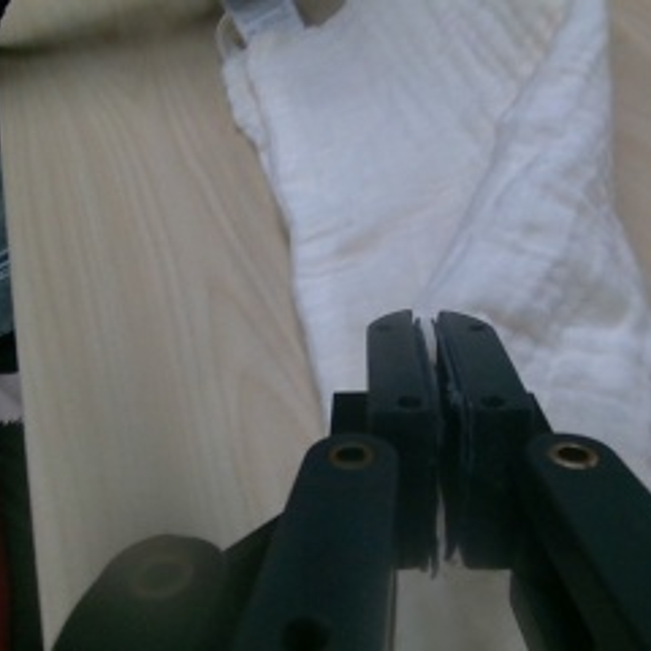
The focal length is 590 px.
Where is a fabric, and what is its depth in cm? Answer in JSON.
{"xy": [424, 107], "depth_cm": 23.1}
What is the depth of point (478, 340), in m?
0.093
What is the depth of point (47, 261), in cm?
22.6
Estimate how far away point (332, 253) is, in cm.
19.5
